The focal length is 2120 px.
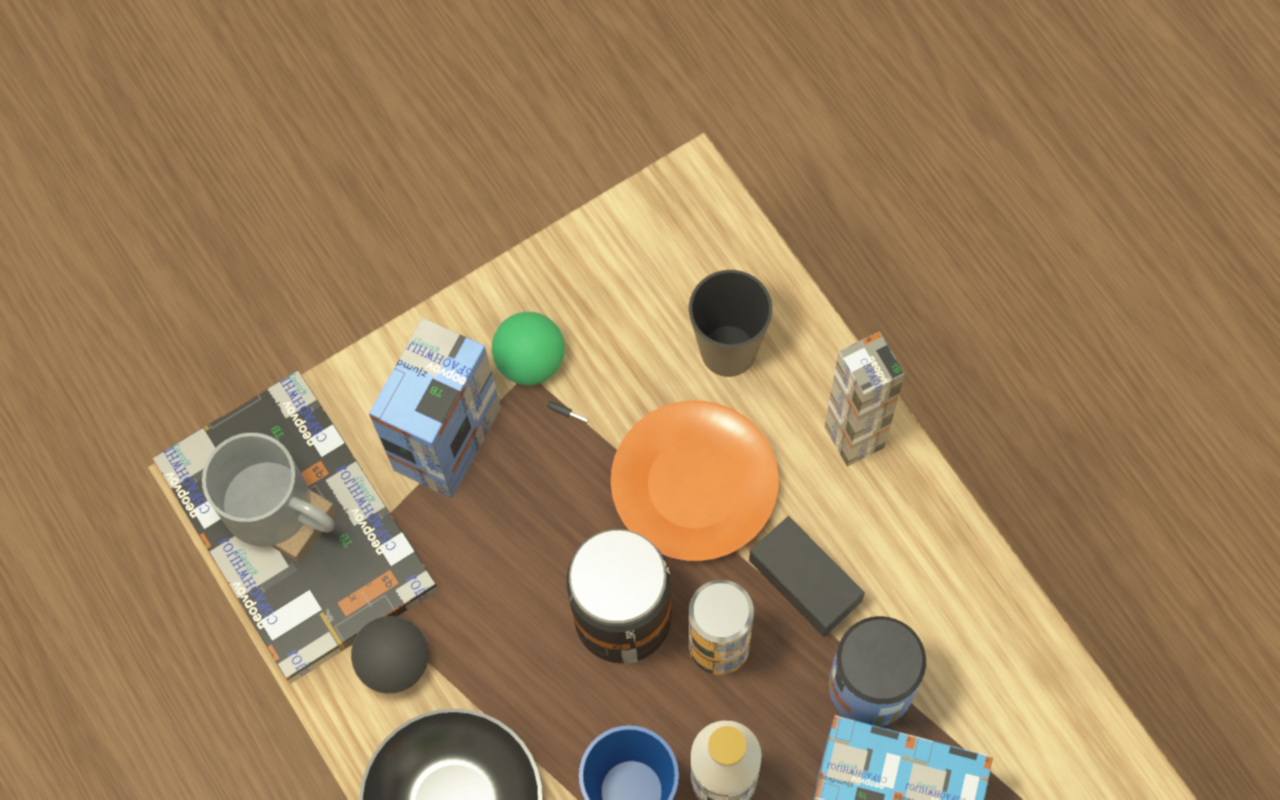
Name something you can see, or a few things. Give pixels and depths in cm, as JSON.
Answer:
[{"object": "plate", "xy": [695, 479], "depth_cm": 190.6}]

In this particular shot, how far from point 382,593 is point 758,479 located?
0.348 metres

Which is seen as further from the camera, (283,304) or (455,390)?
(283,304)

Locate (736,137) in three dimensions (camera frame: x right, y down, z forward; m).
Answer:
(0.124, -0.338, 2.735)

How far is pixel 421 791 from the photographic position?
1821 mm

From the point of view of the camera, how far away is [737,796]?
1.745 metres

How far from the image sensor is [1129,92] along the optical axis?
8.999 ft

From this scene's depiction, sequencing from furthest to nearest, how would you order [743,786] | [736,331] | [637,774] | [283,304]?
[283,304] → [736,331] → [637,774] → [743,786]

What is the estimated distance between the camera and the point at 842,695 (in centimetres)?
177.5

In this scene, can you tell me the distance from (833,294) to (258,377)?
725 millimetres

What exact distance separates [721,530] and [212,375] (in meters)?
0.981

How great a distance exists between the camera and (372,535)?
187.6 cm

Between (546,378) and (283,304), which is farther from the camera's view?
(283,304)

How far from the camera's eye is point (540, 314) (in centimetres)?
191.2

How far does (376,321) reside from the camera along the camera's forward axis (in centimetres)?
266.2

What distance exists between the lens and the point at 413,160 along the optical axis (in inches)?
107.65

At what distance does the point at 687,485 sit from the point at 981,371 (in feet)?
2.687

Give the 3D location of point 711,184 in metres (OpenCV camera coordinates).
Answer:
(0.068, -0.204, 2.007)
